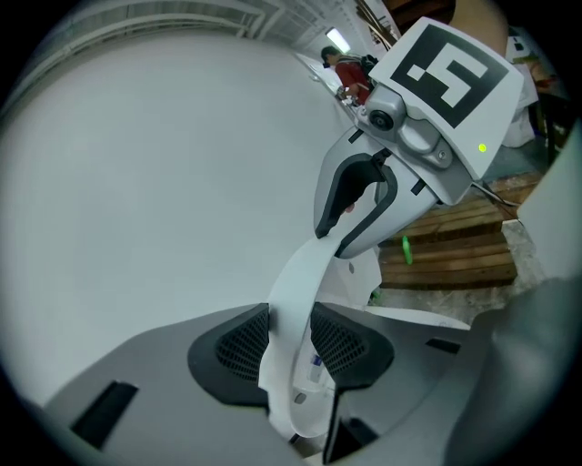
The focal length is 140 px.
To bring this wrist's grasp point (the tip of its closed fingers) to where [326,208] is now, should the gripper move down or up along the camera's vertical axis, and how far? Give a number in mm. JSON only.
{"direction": "up", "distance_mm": 78}

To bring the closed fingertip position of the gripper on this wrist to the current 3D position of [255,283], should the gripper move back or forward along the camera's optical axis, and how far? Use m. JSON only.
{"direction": "forward", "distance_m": 0.329}

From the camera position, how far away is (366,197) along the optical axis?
3.699 ft

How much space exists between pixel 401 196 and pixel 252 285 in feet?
1.486

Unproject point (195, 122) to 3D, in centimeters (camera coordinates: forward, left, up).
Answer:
(37.2, 36.3, 42.4)

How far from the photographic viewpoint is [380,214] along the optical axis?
9.5 cm

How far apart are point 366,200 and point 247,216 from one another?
1.080m

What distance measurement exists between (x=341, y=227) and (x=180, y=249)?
0.758 meters

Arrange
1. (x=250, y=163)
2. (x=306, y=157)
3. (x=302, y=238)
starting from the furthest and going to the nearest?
(x=306, y=157) → (x=302, y=238) → (x=250, y=163)

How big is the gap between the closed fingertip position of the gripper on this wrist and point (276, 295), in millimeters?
20

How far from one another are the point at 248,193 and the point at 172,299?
0.416m

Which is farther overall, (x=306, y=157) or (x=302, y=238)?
(x=306, y=157)

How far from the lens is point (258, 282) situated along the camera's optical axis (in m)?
0.448

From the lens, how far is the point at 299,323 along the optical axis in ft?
0.305

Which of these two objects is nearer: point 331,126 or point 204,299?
point 204,299

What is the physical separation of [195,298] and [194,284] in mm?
43

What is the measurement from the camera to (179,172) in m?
0.339

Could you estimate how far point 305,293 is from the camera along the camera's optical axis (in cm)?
10.3

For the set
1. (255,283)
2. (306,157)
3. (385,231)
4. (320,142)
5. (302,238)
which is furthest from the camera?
(320,142)

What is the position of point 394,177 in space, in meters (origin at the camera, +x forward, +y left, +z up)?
(0.085, -0.077, 0.043)

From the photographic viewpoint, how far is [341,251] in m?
0.123

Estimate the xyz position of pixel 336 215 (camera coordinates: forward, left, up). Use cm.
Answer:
(13.7, -4.8, 2.0)

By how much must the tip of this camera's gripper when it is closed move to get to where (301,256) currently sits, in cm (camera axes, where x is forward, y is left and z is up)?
(1.8, -0.2, 3.3)

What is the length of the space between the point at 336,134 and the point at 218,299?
1.400m

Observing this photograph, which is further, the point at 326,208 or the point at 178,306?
the point at 178,306

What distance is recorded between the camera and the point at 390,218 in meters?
0.090

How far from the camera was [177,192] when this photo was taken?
1.096 feet
